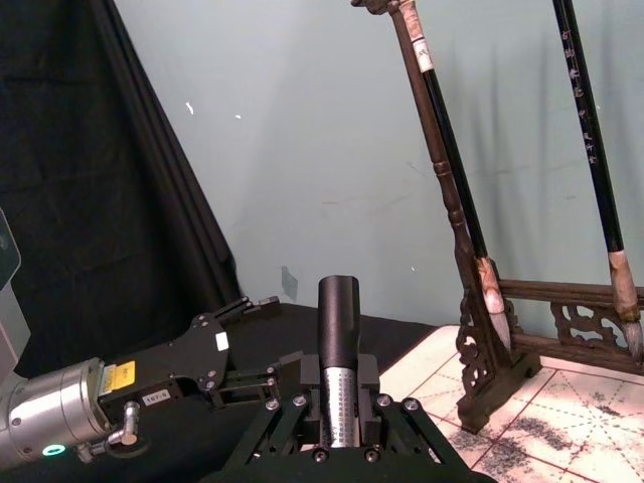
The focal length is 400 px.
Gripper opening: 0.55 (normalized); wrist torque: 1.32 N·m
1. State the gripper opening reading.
0.55 (normalized)
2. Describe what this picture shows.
A gripper holds an upright black and silver cylindrical object, with another robot arm at the left and a dark wooden stand with hanging brushes at the right, in front of a pale wall and a black curtain.
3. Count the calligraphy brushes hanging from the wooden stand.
There are two brushes hanging from the stand.
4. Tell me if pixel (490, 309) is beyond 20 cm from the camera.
Yep.
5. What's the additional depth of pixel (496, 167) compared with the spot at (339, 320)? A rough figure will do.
22 cm.
